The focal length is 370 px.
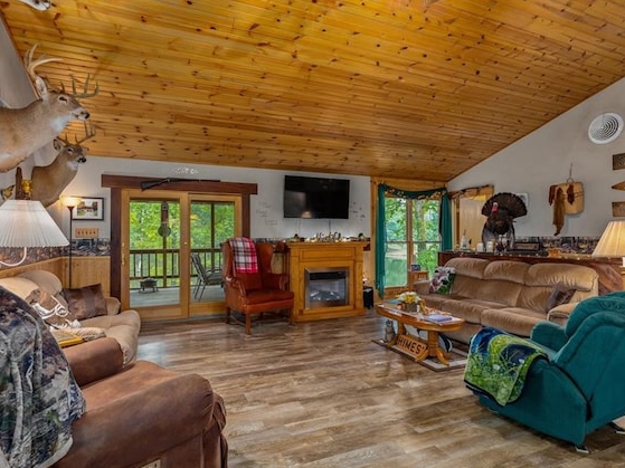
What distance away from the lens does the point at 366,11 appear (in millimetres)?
3221

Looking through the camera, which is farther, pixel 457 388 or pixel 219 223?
pixel 219 223

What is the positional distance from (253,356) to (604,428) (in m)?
2.88

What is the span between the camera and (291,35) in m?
3.37

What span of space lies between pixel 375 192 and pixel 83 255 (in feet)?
15.2

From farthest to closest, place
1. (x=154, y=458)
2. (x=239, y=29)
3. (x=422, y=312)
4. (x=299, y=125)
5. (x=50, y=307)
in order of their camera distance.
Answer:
(x=299, y=125) → (x=422, y=312) → (x=239, y=29) → (x=50, y=307) → (x=154, y=458)

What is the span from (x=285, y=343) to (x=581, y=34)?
4.58 m

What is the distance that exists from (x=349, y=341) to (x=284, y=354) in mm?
881

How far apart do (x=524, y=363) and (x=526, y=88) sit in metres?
3.85

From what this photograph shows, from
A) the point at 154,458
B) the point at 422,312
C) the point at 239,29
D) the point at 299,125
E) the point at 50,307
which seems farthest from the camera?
the point at 299,125

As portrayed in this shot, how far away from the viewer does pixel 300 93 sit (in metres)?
4.22

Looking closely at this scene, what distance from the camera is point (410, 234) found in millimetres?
7206

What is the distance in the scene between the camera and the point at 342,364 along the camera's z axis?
11.9ft

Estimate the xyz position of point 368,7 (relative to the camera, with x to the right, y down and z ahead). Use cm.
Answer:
(47, -193, 318)

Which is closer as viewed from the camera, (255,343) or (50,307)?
(50,307)

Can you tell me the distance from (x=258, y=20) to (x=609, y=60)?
13.6 feet

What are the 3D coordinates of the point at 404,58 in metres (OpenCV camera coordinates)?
(0.95, -1.82, 3.88)

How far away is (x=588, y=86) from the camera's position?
4904 mm

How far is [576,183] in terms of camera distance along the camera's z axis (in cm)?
524

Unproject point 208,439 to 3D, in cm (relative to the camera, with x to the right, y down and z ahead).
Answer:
(-46, 91, 165)

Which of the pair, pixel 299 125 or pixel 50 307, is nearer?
pixel 50 307

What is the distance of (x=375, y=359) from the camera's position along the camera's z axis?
12.4 feet

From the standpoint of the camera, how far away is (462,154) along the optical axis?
6.31 m
